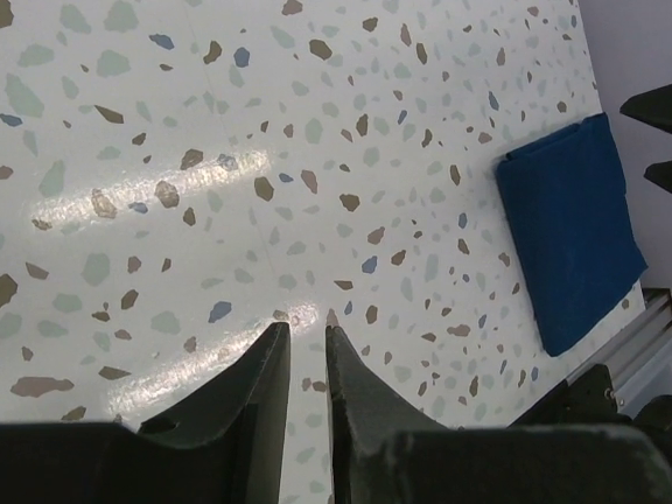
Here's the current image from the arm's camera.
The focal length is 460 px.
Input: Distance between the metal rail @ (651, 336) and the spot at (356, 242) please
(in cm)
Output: 49.9
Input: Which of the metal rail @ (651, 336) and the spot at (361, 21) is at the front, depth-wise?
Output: spot at (361, 21)
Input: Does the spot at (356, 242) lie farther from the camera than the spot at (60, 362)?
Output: yes
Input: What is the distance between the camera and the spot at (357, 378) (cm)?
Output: 9.6
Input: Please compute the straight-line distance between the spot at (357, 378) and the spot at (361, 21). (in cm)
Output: 37.8
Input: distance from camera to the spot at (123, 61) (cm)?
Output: 29.6
